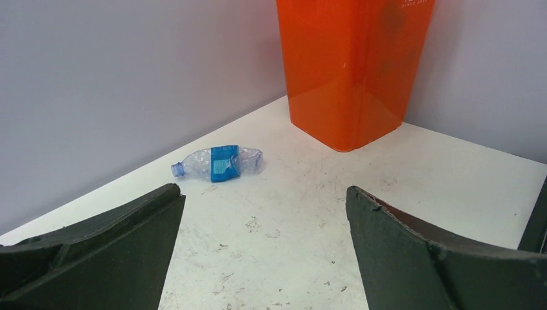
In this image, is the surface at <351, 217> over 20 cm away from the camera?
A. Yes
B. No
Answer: B
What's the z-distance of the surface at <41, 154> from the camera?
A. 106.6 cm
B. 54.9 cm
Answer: B
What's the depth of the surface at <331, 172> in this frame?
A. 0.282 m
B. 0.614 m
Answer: B
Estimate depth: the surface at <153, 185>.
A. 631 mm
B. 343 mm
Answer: A
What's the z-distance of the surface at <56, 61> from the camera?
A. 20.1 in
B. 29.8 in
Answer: A
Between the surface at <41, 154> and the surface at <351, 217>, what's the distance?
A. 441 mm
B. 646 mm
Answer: B
